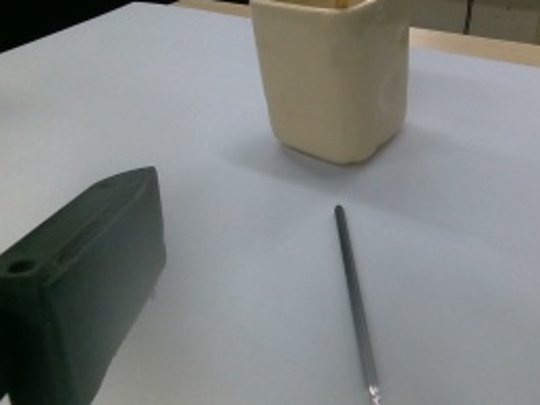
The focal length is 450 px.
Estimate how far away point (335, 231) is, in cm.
26.3
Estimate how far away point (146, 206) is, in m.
0.08
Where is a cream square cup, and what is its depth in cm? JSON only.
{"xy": [333, 50], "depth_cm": 25.5}
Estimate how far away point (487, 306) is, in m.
0.21
